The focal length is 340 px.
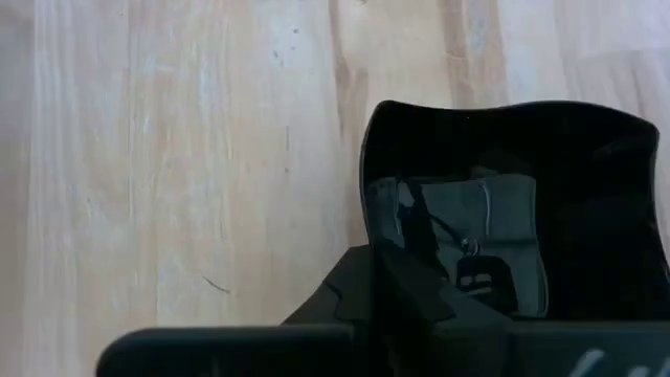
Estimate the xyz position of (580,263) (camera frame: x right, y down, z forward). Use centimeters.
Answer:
(8.7, 2.6, 12.1)

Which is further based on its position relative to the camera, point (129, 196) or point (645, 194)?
point (129, 196)

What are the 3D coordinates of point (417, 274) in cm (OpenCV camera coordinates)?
(1.8, 1.9, 7.8)

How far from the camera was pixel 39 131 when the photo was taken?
153 mm

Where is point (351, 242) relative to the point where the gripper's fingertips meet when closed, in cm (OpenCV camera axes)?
(-0.5, 0.1, 2.3)

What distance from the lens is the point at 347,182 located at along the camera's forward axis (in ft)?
0.45

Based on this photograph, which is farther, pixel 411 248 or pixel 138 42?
pixel 138 42

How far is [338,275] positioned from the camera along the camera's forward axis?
7.9 cm

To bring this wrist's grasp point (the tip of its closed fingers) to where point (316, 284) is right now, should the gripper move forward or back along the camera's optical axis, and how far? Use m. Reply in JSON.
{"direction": "forward", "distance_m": 0.022}

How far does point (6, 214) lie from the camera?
14.9 cm

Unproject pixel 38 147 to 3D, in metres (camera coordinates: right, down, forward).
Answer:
(-0.136, -0.020, 0.152)

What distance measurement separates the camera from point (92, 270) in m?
0.14

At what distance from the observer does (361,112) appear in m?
0.14

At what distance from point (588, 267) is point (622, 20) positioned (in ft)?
0.33

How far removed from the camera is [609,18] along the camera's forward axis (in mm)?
134

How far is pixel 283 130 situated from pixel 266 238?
0.147ft

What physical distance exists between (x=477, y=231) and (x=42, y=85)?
7.95 inches

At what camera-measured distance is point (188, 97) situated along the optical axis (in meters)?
0.15

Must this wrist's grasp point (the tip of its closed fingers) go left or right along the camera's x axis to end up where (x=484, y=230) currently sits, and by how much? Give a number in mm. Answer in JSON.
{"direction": "right", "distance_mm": 44}

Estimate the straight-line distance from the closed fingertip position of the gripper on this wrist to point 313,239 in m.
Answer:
0.03

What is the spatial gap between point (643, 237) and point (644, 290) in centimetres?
1.8

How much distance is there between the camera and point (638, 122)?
4.73 inches

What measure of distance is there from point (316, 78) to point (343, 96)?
0.047ft

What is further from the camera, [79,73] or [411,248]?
[79,73]

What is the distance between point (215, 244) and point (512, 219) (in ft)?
0.38
